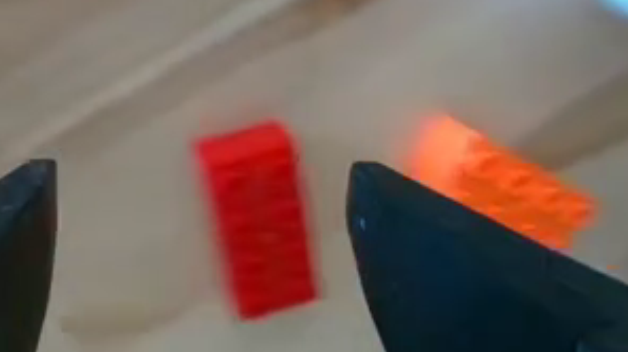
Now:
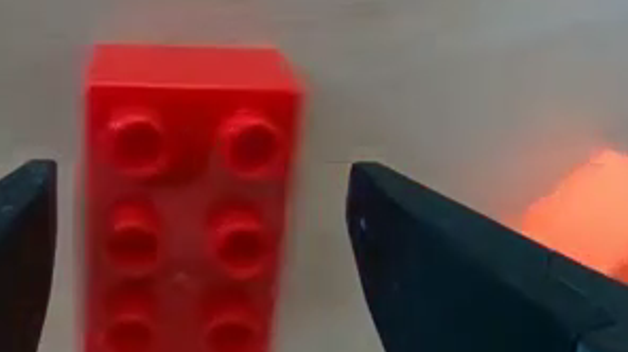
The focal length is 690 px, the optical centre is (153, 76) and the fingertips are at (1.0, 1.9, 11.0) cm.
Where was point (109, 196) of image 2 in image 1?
[228, 212]
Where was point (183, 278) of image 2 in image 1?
[272, 238]
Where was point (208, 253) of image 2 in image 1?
[279, 224]
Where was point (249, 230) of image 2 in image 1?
[292, 209]
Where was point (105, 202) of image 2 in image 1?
[226, 215]
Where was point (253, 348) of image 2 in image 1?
[310, 260]
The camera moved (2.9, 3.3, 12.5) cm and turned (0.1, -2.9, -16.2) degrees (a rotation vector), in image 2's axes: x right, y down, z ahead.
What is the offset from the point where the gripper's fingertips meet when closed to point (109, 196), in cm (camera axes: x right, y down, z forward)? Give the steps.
Match in image 1: (228, 212)
Lens distortion: small
Corrected for the turn = (228, 212) rotated by (-0.1, 2.9, 16.2) degrees = (222, 235)
Parallax in x = 222 - 109 = 113 px
Pixels from centre = 222 - 153 = 69 px
Depth = (focal length * move right - pixels from centre * move ahead) / parallax = (690 * 2.9 - 69 * 12.5) / 113 = (2001 - 862.5) / 113 = 1138.5 / 113 = 10.1 cm
Right of the camera = (x - centre x) * depth / focal length = (109 - 153) * 10.1 / 690 = -0.6 cm
Down from the camera = (y - centre y) * depth / focal length = (196 - 76) * 10.1 / 690 = 1.8 cm
Offset = (right, down, depth) - fingertips = (-0.6, 1.8, 10.1) - (1.0, 1.9, 11.0) = (-1.6, -0.1, -0.9) cm
Would closing now pinch that exact spot? yes
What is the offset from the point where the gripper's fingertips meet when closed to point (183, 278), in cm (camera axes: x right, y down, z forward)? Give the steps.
Match in image 1: (272, 238)
Lens distortion: small
Corrected for the turn = (272, 238) rotated by (-0.1, 2.9, 16.2) degrees = (257, 273)
Parallax in x = 257 - 183 = 74 px
Pixels from centre = 257 - 153 = 104 px
Depth = (focal length * move right - pixels from centre * move ahead) / parallax = (690 * 2.9 - 104 * 12.5) / 74 = (2001 - 1300) / 74 = 701 / 74 = 9.5 cm
Right of the camera = (x - centre x) * depth / focal length = (183 - 153) * 9.5 / 690 = 0.4 cm
Down from the camera = (y - centre y) * depth / focal length = (278 - 76) * 9.5 / 690 = 2.8 cm
Offset = (right, down, depth) - fingertips = (0.4, 2.8, 9.5) - (1.0, 1.9, 11.0) = (-0.6, 0.9, -1.5) cm
Would closing now pinch that exact spot? yes
